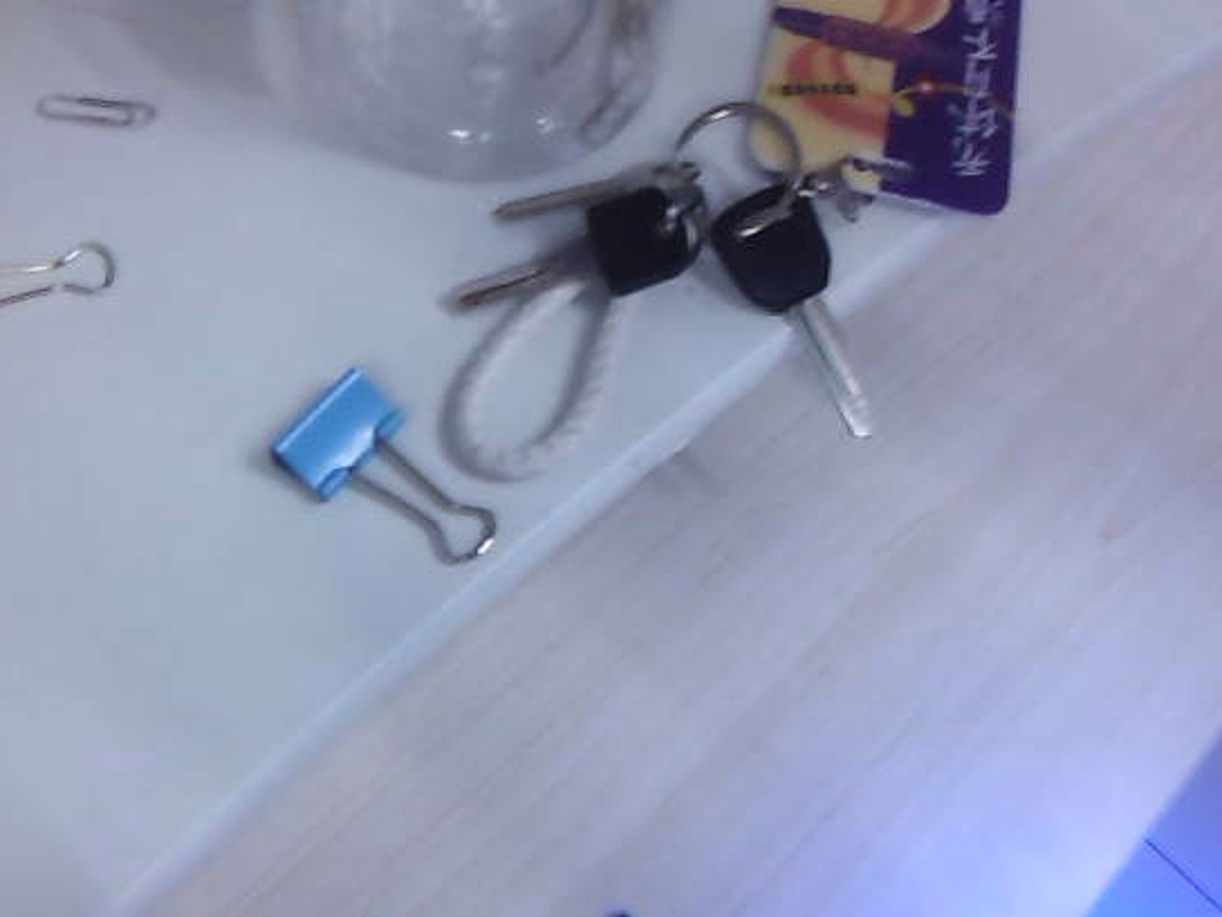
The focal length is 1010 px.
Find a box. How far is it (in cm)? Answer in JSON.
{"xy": [456, 88], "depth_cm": 25.8}
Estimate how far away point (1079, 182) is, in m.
0.352
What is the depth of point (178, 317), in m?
0.230
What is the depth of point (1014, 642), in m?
0.287
